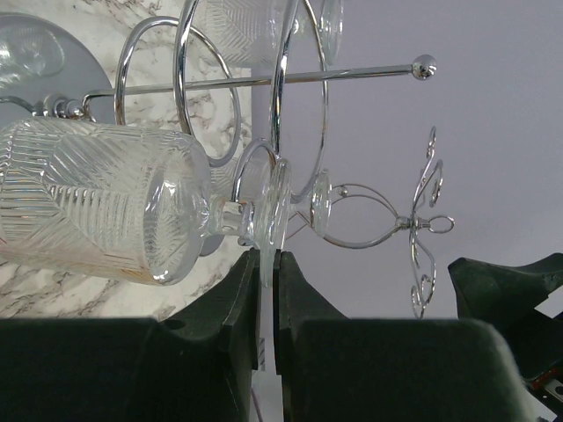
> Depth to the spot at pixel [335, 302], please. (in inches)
I'd estimate 30.6 inches.
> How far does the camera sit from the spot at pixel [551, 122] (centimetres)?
Depth: 59.5 centimetres.
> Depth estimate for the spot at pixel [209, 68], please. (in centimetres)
55.1 centimetres from the camera.
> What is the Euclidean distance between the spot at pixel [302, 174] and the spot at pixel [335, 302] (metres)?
approx 0.297 metres
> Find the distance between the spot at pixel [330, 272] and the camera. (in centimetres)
It's roughly 76.8 centimetres from the lens.
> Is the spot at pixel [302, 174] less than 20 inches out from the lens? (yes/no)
no
